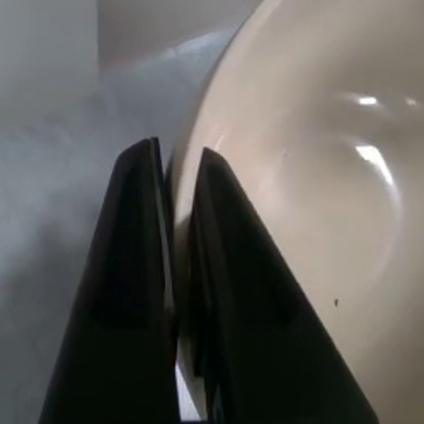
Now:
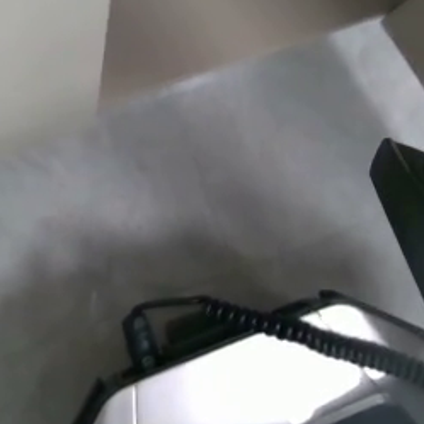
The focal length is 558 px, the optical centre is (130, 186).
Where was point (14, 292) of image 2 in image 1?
[27, 266]
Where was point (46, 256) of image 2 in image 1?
[58, 228]
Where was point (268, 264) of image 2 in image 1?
hidden
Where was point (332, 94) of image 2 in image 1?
hidden
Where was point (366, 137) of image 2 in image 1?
hidden
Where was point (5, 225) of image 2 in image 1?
[15, 199]
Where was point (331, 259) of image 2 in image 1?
hidden
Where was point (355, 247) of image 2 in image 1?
hidden
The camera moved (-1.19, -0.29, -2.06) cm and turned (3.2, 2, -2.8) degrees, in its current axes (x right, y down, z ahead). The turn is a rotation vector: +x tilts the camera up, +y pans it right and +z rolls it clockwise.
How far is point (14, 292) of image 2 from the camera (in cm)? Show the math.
In image 1: (27, 266)
Lens distortion: small
Without the rotation = (27, 266) rotated by (-3.2, -2, 2.8) degrees = (1, 293)
Disparity in x = 1 - 14 = -13 px
Pixels from centre = 1 - 130 = -129 px
Depth = (focal length × move right - pixels from centre × move ahead) / disparity = (558 × (-1.19) - (-129) × (-2.06)) / (-13) = (-664.02 - 265.74) / (-13) = -929.76 / (-13) = 71.5 cm
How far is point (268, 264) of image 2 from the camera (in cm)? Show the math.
In image 1: hidden, so can't triangulate
Depth ≈ 77.1 cm
